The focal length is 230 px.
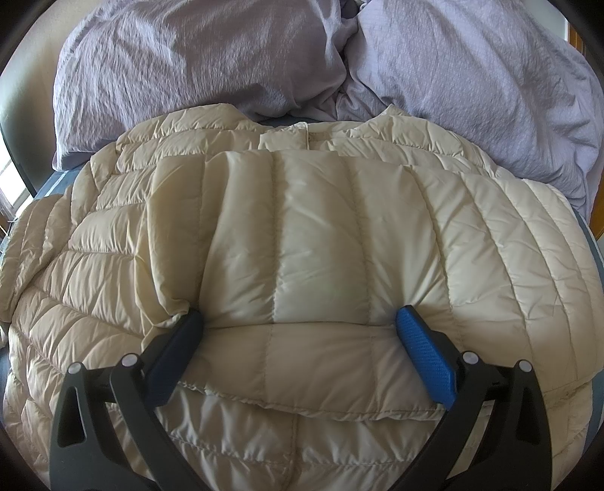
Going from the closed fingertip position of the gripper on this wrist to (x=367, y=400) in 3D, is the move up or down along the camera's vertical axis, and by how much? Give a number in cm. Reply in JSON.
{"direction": "down", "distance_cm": 2.9}

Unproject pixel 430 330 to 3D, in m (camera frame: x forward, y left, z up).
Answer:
(0.086, -0.056, -0.037)

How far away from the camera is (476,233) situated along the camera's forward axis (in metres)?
0.112

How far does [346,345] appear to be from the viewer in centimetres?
9.5

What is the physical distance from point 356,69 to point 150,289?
0.294 m

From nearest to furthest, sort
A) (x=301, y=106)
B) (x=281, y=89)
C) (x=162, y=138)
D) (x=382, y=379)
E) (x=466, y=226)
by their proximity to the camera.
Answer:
(x=382, y=379) < (x=466, y=226) < (x=162, y=138) < (x=281, y=89) < (x=301, y=106)

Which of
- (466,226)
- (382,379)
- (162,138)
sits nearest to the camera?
(382,379)

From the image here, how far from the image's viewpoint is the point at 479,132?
190 mm

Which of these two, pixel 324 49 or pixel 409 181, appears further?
pixel 324 49

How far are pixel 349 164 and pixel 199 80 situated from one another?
7.89 inches

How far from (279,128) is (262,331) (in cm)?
17.5

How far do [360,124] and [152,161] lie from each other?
19.8cm

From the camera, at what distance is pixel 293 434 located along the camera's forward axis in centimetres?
7.1

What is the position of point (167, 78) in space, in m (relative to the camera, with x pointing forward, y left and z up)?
(0.177, 0.153, 0.189)

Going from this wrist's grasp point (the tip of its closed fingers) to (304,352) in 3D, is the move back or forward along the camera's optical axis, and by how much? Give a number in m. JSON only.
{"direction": "back", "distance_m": 0.038}

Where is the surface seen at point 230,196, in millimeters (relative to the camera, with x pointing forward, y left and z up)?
(110, 36, 24)

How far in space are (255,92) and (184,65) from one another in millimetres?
91

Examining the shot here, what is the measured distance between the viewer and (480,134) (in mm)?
192

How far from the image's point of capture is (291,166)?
0.402 feet

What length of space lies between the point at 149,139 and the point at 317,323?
227mm

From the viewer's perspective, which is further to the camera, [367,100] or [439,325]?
[367,100]

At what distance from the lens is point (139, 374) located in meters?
0.057

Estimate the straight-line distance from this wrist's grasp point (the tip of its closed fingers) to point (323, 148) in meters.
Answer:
0.124

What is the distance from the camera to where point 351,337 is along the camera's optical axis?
0.324ft

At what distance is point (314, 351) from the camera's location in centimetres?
9.2

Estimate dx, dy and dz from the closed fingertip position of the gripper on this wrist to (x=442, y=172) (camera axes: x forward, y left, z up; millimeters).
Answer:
(7, -97, 88)

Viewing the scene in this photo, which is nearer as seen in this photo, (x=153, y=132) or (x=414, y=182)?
(x=414, y=182)
